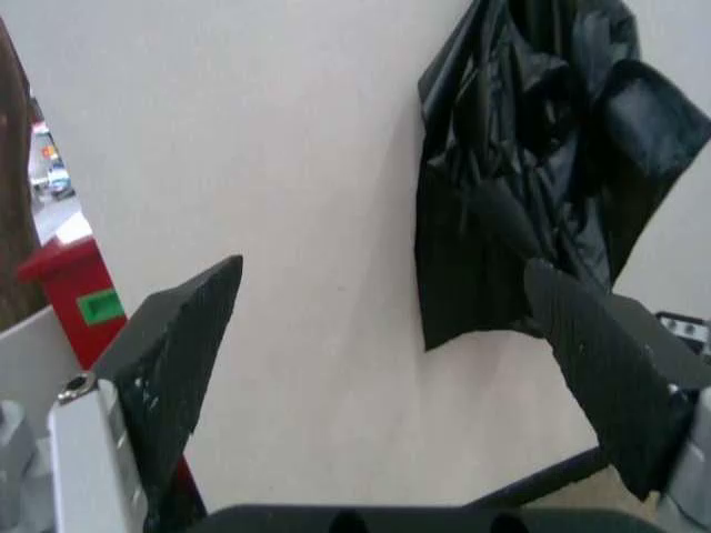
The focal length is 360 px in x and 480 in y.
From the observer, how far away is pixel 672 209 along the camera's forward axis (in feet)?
1.97

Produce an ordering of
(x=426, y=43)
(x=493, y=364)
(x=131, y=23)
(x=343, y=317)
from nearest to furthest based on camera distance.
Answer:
(x=131, y=23)
(x=426, y=43)
(x=343, y=317)
(x=493, y=364)

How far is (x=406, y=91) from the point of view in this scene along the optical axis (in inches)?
17.23

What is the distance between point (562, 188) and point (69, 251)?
68.9cm

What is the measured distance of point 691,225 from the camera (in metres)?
0.62

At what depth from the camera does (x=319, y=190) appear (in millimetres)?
451

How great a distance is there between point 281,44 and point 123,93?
169mm

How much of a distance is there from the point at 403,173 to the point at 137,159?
31.4 cm

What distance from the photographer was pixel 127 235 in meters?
0.42

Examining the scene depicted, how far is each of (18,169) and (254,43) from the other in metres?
0.60

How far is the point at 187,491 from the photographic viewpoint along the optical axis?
63.1 cm

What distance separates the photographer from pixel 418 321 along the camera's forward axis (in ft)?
1.81

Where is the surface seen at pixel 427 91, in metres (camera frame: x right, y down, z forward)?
(0.082, -0.152, 0.417)

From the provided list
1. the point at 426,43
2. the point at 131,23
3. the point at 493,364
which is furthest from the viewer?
the point at 493,364

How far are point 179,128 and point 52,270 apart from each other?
34.1 centimetres

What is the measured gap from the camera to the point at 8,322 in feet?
2.31

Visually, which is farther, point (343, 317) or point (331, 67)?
point (343, 317)

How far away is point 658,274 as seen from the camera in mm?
645

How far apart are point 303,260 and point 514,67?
0.30 m

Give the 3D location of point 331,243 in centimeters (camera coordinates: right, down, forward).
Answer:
(-3.3, -2.3, 47.8)

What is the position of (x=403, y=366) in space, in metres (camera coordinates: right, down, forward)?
(0.076, 0.121, 0.575)

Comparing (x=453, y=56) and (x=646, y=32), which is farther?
(x=646, y=32)
